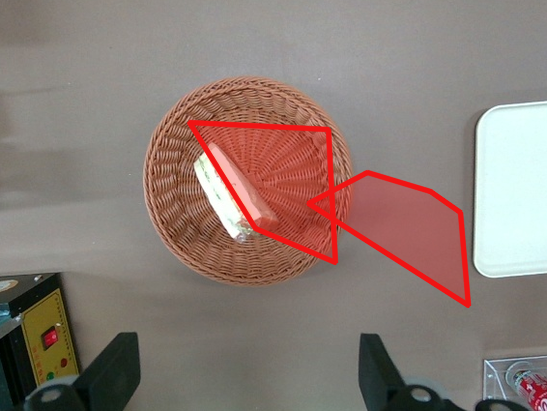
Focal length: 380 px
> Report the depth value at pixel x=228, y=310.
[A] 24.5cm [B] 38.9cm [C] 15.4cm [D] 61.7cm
[D]
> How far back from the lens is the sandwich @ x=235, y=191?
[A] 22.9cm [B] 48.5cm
[B]
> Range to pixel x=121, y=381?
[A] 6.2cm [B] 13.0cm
[B]
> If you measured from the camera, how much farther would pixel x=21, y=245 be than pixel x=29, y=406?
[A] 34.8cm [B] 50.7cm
[B]
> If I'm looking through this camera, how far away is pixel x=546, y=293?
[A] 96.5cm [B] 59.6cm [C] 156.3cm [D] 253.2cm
[B]
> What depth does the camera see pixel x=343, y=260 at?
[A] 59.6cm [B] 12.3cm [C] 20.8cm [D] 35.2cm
[A]
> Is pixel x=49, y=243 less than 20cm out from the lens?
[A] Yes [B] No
[B]
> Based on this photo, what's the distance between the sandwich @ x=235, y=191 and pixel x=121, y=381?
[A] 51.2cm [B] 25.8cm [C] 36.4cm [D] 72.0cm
[C]
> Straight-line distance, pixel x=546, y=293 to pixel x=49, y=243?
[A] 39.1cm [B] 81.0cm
[B]
